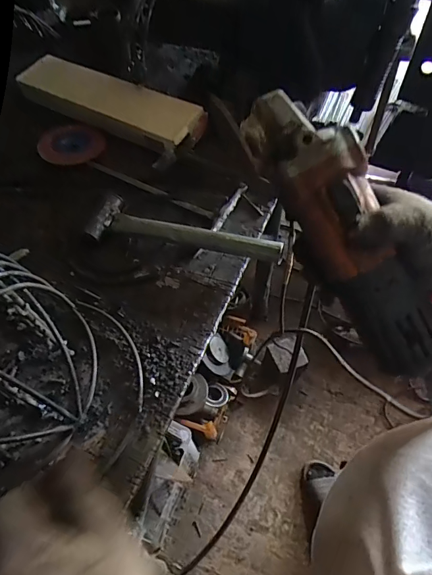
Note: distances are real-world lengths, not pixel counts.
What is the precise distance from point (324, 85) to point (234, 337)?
0.853 m

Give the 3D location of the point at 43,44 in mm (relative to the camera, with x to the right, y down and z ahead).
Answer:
(-317, -446, 752)

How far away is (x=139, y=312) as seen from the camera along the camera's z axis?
45.5 centimetres

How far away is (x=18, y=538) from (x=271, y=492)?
106.0 centimetres

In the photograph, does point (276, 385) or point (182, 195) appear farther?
point (276, 385)

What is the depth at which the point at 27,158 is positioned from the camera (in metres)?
0.582

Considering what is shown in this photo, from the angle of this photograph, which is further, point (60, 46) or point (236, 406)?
point (236, 406)

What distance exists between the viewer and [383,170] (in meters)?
1.496

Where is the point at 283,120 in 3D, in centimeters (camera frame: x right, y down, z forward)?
(5.1, -12.7, 31.2)

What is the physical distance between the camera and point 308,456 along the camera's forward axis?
1194mm

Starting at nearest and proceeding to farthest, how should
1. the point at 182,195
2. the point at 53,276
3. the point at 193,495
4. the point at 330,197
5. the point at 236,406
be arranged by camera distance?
the point at 330,197
the point at 53,276
the point at 182,195
the point at 193,495
the point at 236,406

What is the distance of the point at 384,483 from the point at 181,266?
30.6 centimetres

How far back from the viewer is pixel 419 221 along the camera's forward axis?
309 millimetres

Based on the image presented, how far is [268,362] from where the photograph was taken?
1285mm

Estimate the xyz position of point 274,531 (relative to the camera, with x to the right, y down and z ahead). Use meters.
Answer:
(0.159, 0.657, 1.104)

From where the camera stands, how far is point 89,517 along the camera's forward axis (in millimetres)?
248

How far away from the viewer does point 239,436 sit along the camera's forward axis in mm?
1229

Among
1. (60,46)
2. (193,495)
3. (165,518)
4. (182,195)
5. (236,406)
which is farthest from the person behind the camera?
(236,406)

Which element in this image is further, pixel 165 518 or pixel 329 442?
pixel 329 442

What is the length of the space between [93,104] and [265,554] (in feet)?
3.684

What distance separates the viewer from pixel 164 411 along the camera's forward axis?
15.25 inches

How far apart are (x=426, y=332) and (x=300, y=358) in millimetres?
963

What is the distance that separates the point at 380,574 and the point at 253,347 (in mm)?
1038
